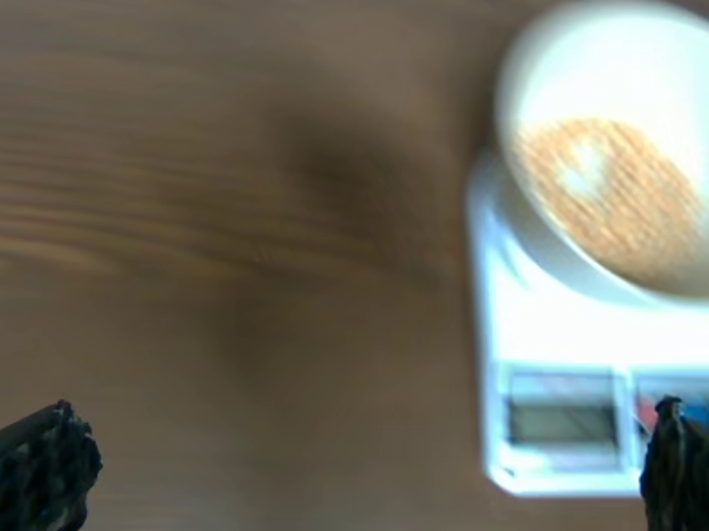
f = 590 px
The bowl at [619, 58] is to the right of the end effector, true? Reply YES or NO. YES
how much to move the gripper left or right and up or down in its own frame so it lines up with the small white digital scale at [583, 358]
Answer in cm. right 11.4 cm, then down 12.5 cm
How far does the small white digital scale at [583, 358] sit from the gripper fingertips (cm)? 25.2 cm
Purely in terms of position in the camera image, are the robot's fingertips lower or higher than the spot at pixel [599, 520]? higher
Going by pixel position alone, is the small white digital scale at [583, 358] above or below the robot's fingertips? above
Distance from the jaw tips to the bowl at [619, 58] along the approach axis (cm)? 26.9 cm
